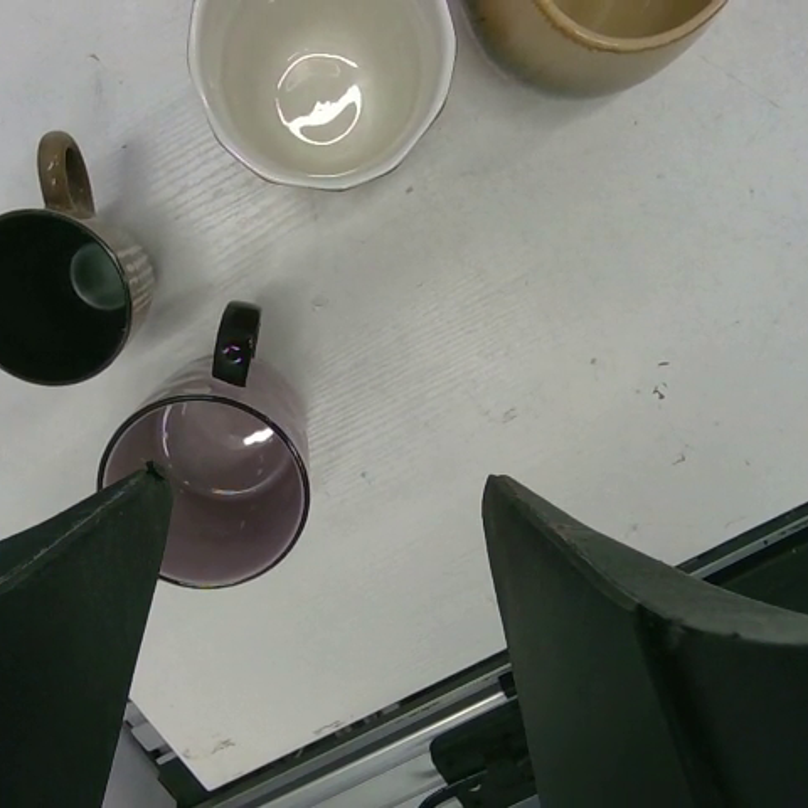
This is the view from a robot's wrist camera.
Q: If this photo were flipped top-to-bottom, would the mauve mug @ column 206, row 489 appear to the left or right of the dark mug @ column 47, row 295?
A: Right.
Q: If the mauve mug @ column 206, row 489 is to end up where the dark mug @ column 47, row 295 is now, must it go left or right in the camera view?
A: Left.
